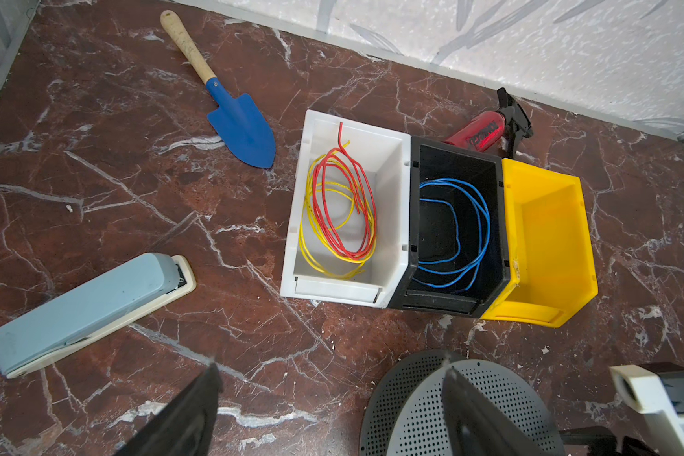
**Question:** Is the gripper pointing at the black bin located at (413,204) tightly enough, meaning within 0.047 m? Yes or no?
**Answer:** No

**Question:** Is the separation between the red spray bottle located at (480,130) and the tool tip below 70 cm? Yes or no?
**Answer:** Yes

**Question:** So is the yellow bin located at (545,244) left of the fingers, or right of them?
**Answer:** Relative to the end effector, the yellow bin located at (545,244) falls on the right.

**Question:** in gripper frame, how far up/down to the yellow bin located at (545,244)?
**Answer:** For the arm to point straight at the yellow bin located at (545,244), its up/down shift in the gripper's frame is 8.7 cm down.

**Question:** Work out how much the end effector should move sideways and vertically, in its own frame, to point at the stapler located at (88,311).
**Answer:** The alignment correction needed for the stapler located at (88,311) in the end effector's frame is 19.5 cm to the left and 6.1 cm down.

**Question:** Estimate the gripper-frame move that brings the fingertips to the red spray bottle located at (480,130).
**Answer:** The TCP reaches the red spray bottle located at (480,130) after a tool-frame translation of 21.5 cm to the right, 4.4 cm up and 32.5 cm forward.

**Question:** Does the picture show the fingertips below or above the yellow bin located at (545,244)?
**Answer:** In the picture, the fingertips are below the yellow bin located at (545,244).

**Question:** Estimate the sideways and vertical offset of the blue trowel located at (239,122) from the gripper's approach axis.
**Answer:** To center the blue trowel located at (239,122) on the tool axis, the gripper moves 10.9 cm to the left and 5.7 cm up.

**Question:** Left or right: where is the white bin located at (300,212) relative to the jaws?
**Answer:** The lateral correction needed for the white bin located at (300,212) is to the left.

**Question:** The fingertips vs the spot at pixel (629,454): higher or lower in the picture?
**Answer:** The fingertips are higher in the picture.

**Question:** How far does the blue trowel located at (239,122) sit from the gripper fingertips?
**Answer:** The gap between the jaw tips and the blue trowel located at (239,122) is about 32.3 cm.

